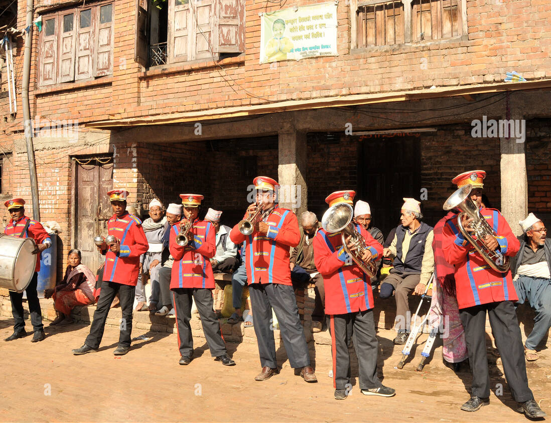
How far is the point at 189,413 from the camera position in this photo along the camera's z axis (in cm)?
500

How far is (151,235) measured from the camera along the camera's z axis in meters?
9.17

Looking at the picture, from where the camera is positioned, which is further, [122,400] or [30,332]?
[30,332]

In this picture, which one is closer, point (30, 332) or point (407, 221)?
point (407, 221)

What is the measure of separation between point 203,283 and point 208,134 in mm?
3895

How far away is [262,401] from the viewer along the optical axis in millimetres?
5322

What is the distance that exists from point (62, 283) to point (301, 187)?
15.0 ft

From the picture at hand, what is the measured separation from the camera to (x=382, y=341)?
732cm

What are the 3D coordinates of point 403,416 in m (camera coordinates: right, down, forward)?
(1.15, 1.84, 4.81)

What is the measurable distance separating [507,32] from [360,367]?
5331mm

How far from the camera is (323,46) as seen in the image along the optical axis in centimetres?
893

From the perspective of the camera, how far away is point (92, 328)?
7.38 metres

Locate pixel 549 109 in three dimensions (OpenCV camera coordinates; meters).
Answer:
(3.79, -1.42, 7.48)

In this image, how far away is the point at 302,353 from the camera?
590cm

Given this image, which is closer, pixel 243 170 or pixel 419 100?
pixel 419 100

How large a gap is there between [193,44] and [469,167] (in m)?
5.79

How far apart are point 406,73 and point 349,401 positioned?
527cm

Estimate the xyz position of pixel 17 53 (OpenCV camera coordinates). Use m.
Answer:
(-6.07, -3.71, 12.71)

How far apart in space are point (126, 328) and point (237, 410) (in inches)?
114

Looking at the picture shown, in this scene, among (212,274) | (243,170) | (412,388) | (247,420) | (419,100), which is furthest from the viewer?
(243,170)

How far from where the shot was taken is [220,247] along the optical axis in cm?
871

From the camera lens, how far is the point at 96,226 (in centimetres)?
1157

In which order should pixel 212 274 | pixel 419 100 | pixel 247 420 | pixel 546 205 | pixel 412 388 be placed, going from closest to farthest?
1. pixel 247 420
2. pixel 412 388
3. pixel 212 274
4. pixel 419 100
5. pixel 546 205
